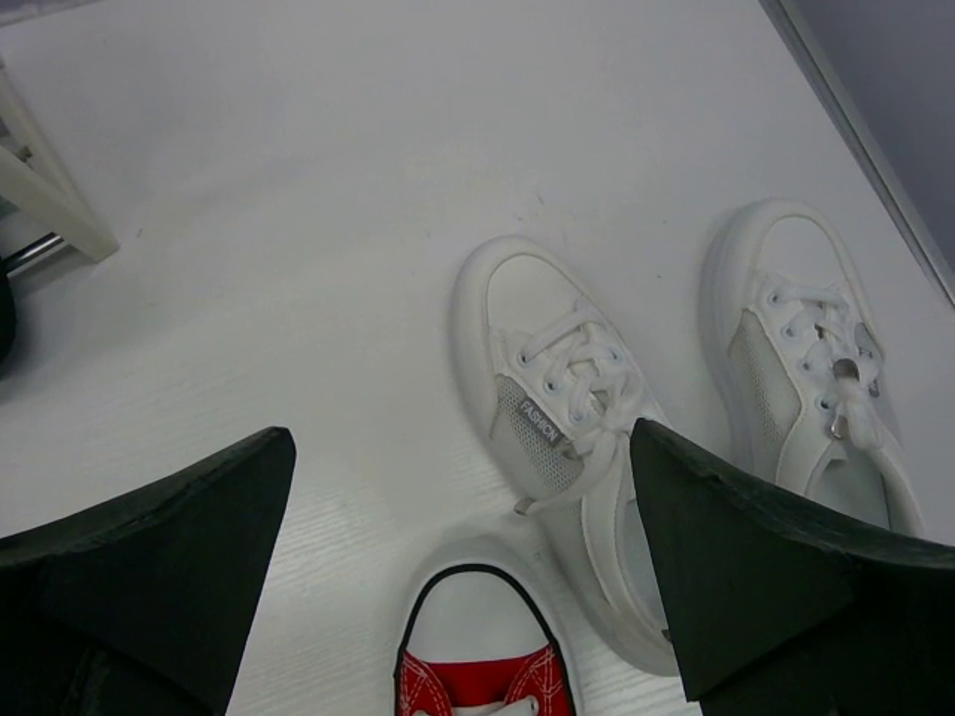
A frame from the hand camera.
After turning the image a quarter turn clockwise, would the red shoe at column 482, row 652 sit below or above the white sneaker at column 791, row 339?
Above.
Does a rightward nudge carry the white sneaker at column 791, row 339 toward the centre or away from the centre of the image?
Away from the centre.
